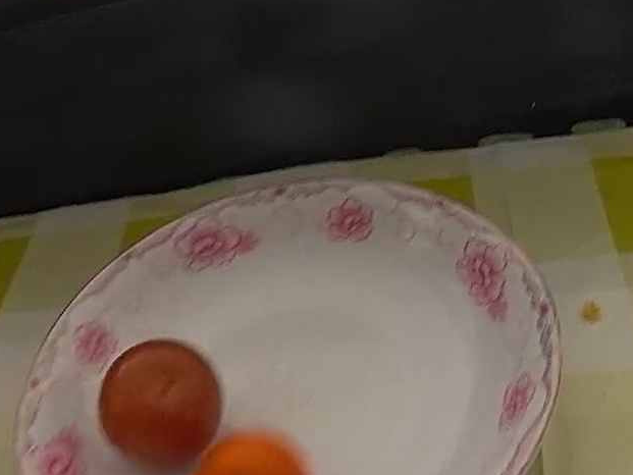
Q1. The flowered plate at pixel (371, 321) is where the red round fruit at pixel (161, 394) has to end up. Which way does it move, left or right?
A1. Right.

Q2. Is the orange at pixel (252, 473) down or up from the red round fruit at pixel (161, 394), going by the image?
A2. Down.

Q3. When the flowered plate at pixel (371, 321) is moved to the orange at pixel (252, 473), does it go right or left in the photo?
A3. Left.

Q4. Up or down in the image: which way must the flowered plate at pixel (371, 321) move to reach the orange at pixel (252, 473)?
A4. Down.

